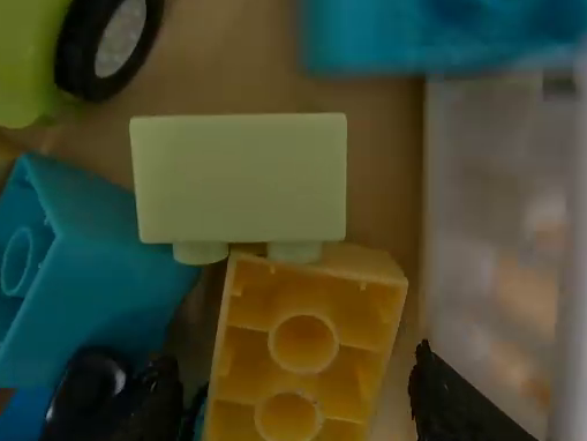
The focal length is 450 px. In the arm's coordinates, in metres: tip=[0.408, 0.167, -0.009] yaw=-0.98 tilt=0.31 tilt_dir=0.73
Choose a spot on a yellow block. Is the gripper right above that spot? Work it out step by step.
Yellow block: at (295, 368)
Where the gripper would land: (290, 380)
Error right in the image: about 0.001 m
Error up in the image: about 0.009 m
Image right, in the arm's axes = (cos(yaw), sin(yaw)) = (cos(-0.98), sin(-0.98)) = (0.557, -0.830)
Image up, in the arm's axes = (-sin(yaw), cos(yaw)) = (0.830, 0.557)
Move = error right * image right + error up * image up = 0.001 * (0.557, -0.830) + 0.009 * (0.830, 0.557) = (0.008, 0.004) m
Goal = tip + move = (0.408, 0.167) + (0.008, 0.004) = (0.416, 0.171) m
Length of the move = sqrt(0.008^2 + 0.004^2) = 0.009 m
Lined up (within 0.02 m)? 0.009 < 0.02, so yes
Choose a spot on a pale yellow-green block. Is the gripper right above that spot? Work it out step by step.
Pale yellow-green block: at (239, 179)
Where the gripper would land: (290, 380)
Error right in the image: about -0.007 m
Error up in the image: about 0.043 m
Image right, in the arm's axes = (cos(yaw), sin(yaw)) = (cos(-0.98), sin(-0.98)) = (0.557, -0.830)
Image up, in the arm's axes = (-sin(yaw), cos(yaw)) = (0.830, 0.557)
Move = error right * image right + error up * image up = -0.007 * (0.557, -0.830) + 0.043 * (0.830, 0.557) = (0.032, 0.030) m
Goal = tip + move = (0.408, 0.167) + (0.032, 0.030) = (0.440, 0.197) m
Length of the move = sqrt(0.032^2 + 0.030^2) = 0.044 m
Lined up (within 0.02 m)? 0.044 >= 0.02, so no
